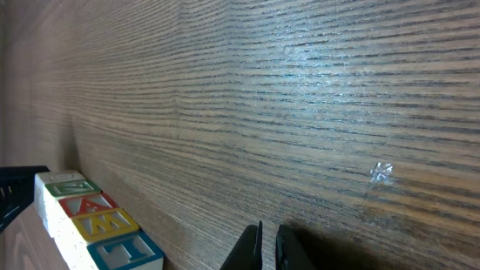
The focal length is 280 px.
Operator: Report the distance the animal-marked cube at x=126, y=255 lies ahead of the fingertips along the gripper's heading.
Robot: 3.5 cm.
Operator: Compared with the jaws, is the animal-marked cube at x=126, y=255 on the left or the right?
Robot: Left.
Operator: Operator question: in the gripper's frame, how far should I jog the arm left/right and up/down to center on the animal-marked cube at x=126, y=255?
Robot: Left by 7.5 cm and down by 4.8 cm.
